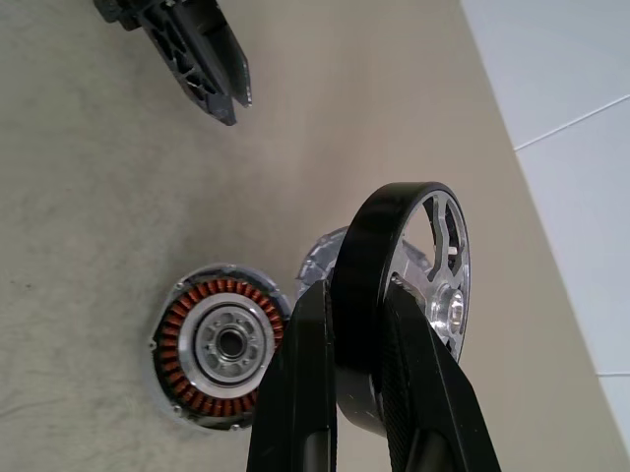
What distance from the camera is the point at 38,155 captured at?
20.2cm

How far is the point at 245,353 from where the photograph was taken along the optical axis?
0.202 meters

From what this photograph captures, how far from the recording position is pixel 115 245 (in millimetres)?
207

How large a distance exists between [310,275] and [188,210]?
14.3 cm

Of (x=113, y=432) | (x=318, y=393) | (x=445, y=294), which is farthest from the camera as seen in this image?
(x=113, y=432)

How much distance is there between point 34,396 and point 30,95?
0.514 ft

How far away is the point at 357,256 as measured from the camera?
9.5 cm

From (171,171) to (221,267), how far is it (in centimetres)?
7.4

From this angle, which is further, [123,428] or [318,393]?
[123,428]

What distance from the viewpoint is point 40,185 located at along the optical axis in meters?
0.197

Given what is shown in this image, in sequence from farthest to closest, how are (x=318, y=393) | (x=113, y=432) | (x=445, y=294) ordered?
(x=113, y=432) → (x=445, y=294) → (x=318, y=393)

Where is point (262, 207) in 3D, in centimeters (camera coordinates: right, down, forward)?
(-3.4, -2.0, 27.5)

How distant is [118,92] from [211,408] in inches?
7.66

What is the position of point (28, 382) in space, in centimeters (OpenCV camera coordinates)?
(-12.6, 6.5, 17.1)

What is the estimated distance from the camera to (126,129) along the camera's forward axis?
0.769ft

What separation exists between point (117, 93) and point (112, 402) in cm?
17.9

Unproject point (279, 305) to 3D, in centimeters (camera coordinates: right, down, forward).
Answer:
(-1.8, 3.9, 21.9)

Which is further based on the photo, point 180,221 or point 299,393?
point 180,221

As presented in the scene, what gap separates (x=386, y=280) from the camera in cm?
9.0

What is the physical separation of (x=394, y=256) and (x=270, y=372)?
4.2cm

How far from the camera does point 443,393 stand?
0.214ft

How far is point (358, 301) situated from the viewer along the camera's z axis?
0.090 metres

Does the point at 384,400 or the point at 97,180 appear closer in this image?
the point at 384,400
